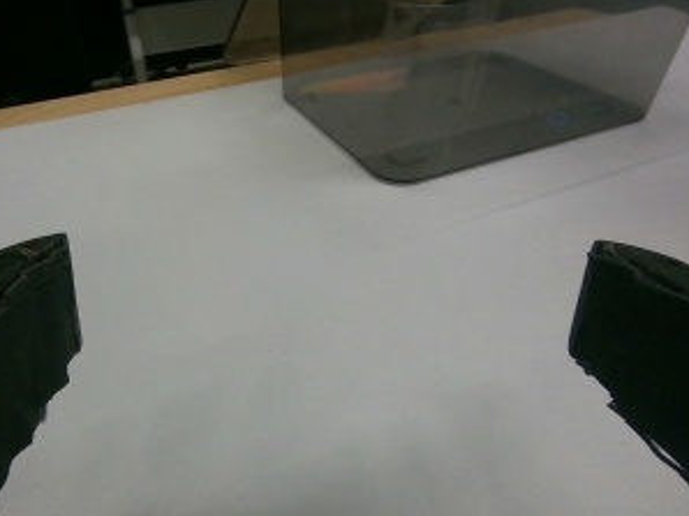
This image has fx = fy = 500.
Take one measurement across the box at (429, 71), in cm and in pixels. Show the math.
Real size ~ 25.3 cm
Edge pixels: (285, 71), (664, 71)
Apparent size = 664 - 285 = 379 px
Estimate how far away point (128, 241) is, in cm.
26.4
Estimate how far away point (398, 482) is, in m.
0.160
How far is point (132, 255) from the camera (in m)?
0.254
